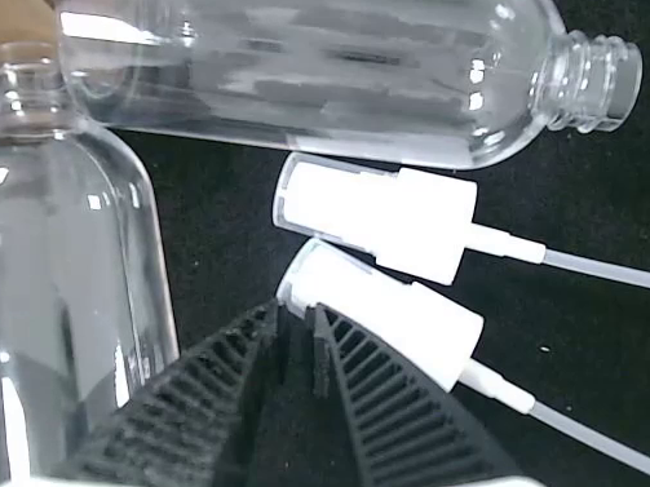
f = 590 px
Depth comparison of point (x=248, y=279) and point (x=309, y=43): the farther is point (x=248, y=279).
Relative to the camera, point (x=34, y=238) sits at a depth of 13.5 cm.
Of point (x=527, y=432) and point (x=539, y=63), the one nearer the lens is point (x=539, y=63).
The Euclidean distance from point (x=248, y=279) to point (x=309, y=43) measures 6.2 cm.
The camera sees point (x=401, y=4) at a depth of 12.8 cm.
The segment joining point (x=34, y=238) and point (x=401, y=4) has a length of 9.8 cm.
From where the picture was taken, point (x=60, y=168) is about 13.5 cm away.
